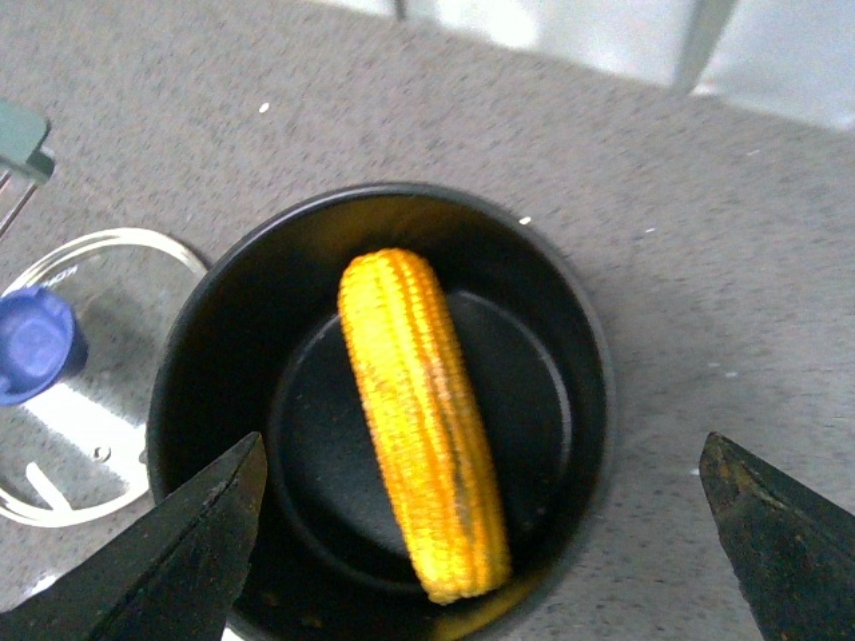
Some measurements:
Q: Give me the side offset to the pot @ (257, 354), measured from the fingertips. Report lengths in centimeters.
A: Left: 9.1 cm.
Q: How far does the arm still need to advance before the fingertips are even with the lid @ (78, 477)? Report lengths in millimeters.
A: 133 mm.
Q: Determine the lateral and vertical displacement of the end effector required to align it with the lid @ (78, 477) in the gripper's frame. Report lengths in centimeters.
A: Left: 20.1 cm / down: 14.7 cm.
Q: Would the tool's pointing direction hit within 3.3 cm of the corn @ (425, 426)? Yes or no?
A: No.
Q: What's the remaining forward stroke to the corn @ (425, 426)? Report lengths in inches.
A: 3.6 in.
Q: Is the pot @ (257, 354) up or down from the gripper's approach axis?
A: Down.
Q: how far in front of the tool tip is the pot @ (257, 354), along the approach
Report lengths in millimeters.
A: 140 mm.
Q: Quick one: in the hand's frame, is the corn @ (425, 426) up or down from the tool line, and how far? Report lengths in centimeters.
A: Down: 7.4 cm.
